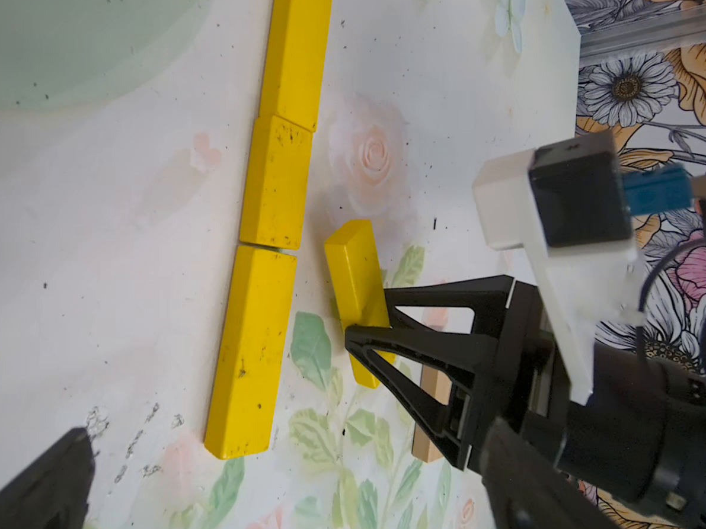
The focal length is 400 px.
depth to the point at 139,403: 15 cm
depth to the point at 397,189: 28 cm
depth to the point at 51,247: 12 cm
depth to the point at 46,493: 7 cm
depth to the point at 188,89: 15 cm
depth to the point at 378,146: 26 cm
